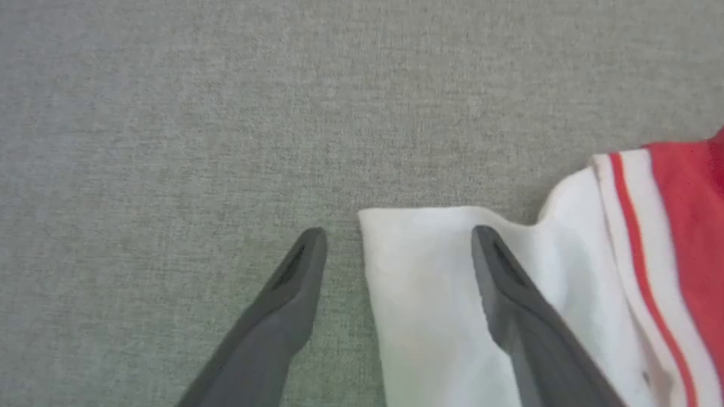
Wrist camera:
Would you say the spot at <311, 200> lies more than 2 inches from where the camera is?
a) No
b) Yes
b
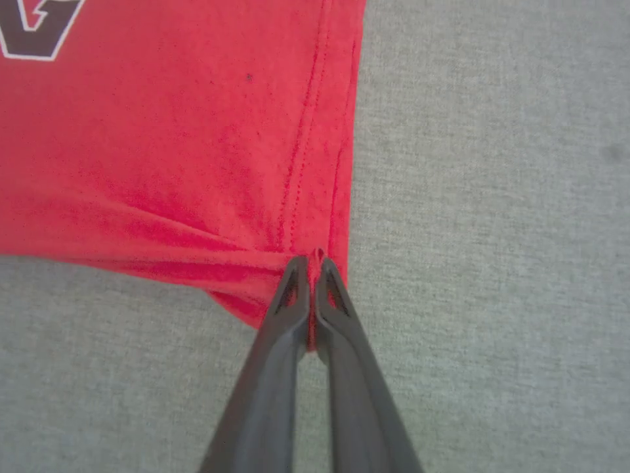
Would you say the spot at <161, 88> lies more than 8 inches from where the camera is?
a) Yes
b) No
b
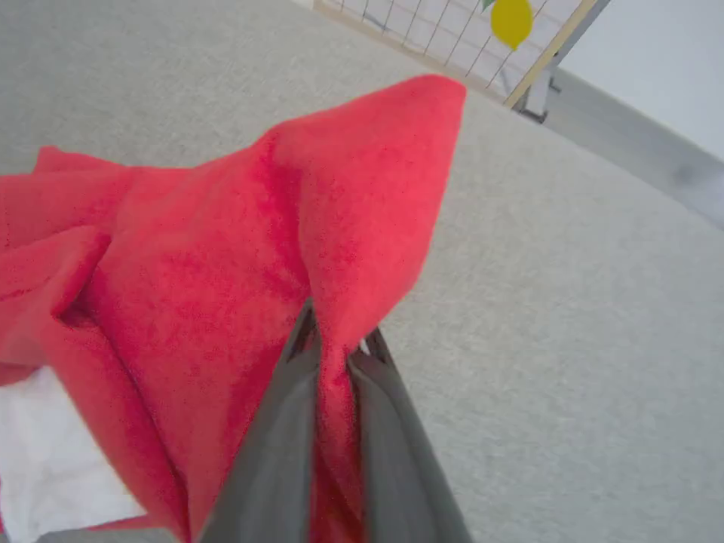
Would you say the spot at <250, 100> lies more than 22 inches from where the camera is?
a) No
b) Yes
a
